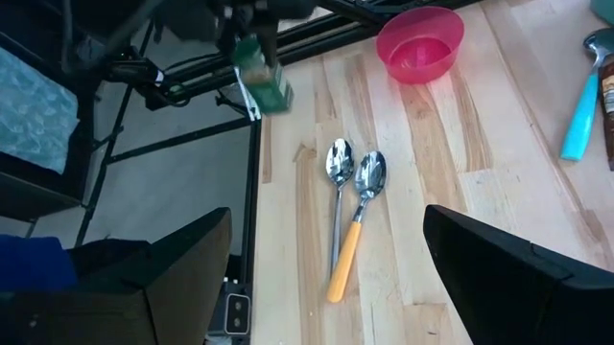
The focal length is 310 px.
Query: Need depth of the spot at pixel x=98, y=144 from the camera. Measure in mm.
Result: 2255mm
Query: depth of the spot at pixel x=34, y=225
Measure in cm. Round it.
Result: 207cm
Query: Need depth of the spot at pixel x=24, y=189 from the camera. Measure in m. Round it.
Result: 1.71m
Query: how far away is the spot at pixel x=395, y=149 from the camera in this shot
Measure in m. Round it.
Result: 0.42m
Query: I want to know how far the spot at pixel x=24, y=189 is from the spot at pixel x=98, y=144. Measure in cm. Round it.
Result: 62cm
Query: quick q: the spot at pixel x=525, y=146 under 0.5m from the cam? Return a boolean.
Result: true
